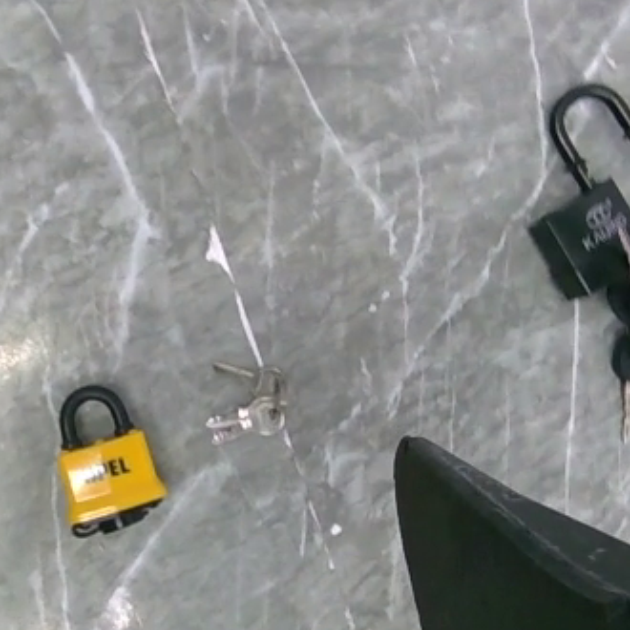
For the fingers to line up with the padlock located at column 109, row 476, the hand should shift 1.7in to the left.
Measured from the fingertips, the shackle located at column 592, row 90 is 15.6in away.
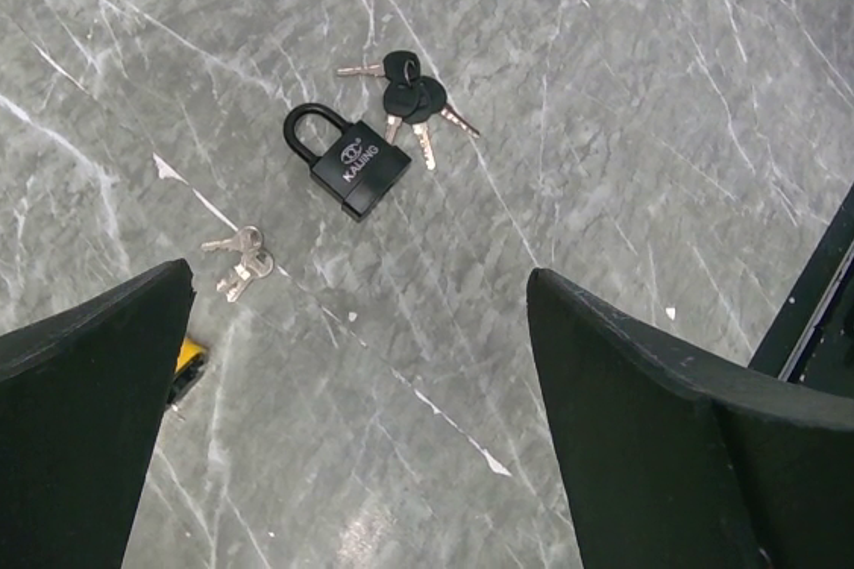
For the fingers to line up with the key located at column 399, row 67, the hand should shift 0.6in to the right.
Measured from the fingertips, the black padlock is 10.2in away.
